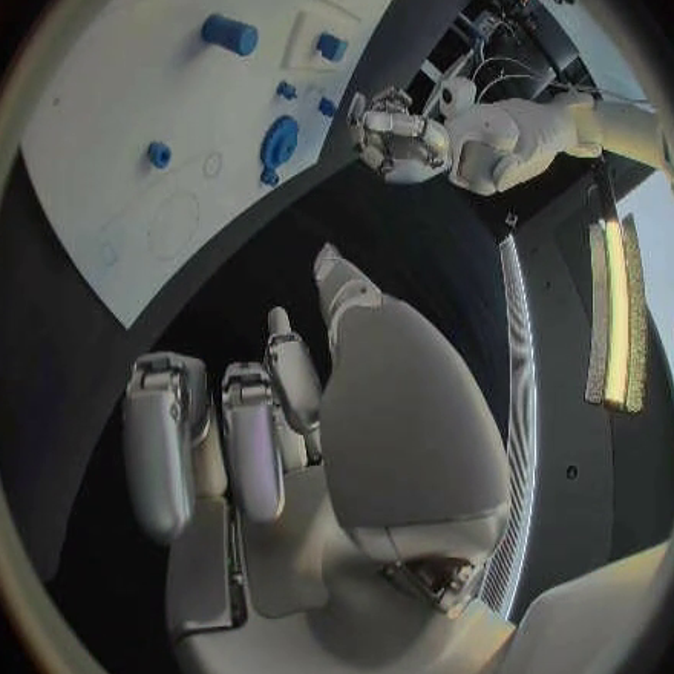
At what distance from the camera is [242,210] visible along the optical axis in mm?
267

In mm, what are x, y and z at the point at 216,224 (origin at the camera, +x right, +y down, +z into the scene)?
(-160, -120, 233)

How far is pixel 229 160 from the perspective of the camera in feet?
0.58

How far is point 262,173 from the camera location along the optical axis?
0.808 ft

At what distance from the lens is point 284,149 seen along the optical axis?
0.728ft

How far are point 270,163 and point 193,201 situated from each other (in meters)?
0.11

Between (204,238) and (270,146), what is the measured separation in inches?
4.92

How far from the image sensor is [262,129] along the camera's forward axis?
187mm

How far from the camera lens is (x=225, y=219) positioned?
0.24 m

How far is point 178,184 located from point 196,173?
21 millimetres

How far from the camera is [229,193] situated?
8.49 inches

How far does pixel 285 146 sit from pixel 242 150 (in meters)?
0.06

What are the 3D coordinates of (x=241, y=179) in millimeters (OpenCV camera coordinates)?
(-122, -161, 219)

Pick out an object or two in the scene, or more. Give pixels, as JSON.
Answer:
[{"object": "board", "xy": [117, 204]}]

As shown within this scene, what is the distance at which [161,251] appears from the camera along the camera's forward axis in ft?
0.54
